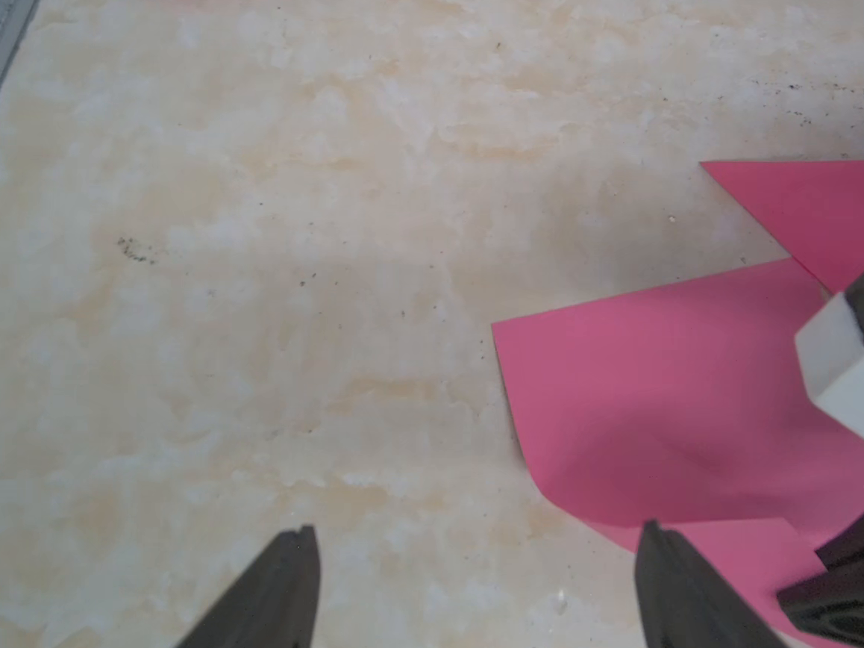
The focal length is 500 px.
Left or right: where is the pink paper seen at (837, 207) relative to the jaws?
right
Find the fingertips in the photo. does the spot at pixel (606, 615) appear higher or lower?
lower
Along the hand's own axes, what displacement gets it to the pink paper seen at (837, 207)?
right 22.4 centimetres, then down 2.4 centimetres, then forward 21.2 centimetres
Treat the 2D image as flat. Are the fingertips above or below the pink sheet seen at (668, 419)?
below
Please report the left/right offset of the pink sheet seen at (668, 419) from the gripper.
right 10.7 centimetres
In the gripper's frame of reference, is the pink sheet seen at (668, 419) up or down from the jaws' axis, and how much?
down 9.8 centimetres
